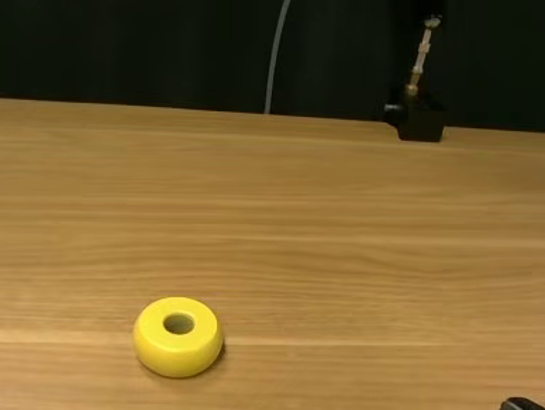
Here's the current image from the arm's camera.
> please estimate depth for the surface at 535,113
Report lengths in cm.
78.1cm.
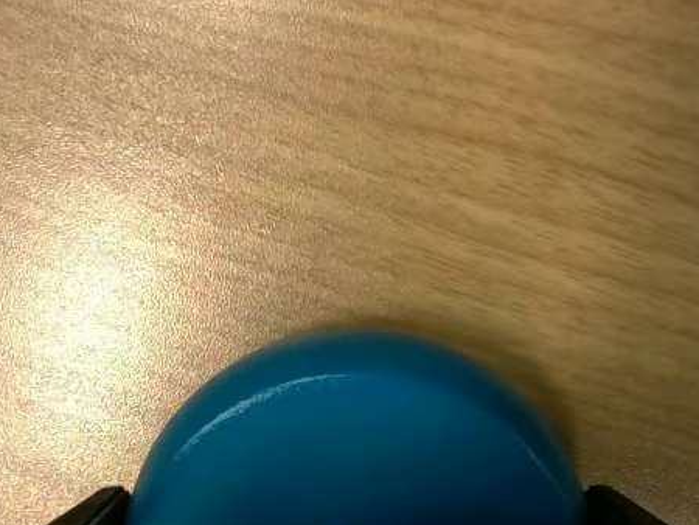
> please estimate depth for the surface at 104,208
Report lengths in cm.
9.5cm.
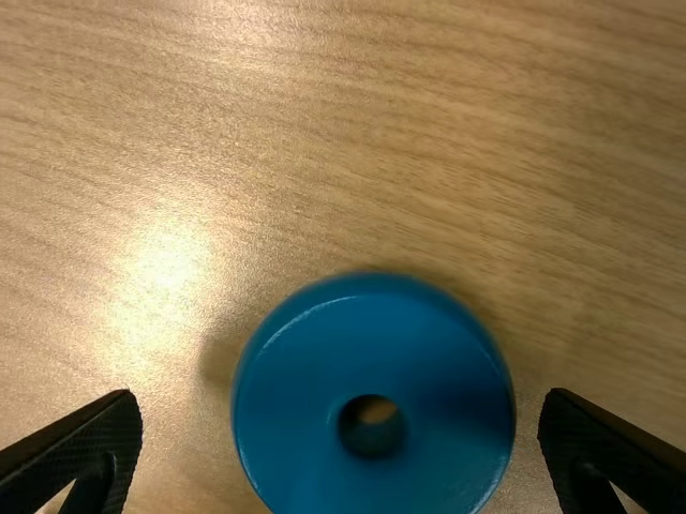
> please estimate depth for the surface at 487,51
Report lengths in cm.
10.0cm.
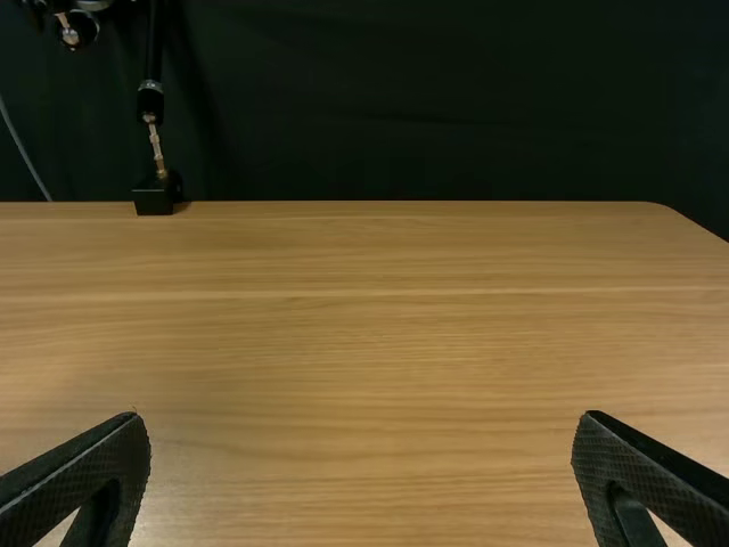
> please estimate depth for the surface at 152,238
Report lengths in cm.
51.3cm.
